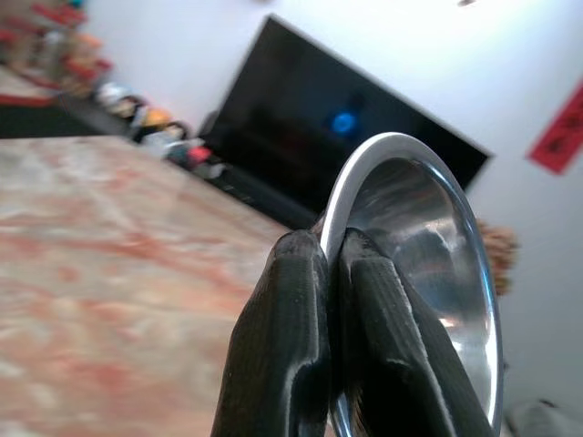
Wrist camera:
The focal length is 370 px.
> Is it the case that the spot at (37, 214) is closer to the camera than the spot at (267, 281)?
No.
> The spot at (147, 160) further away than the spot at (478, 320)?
Yes.
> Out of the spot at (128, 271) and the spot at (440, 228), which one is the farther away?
spot at (128, 271)
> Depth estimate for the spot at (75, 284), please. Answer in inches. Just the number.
14.2
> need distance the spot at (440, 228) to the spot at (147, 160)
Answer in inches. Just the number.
32.3
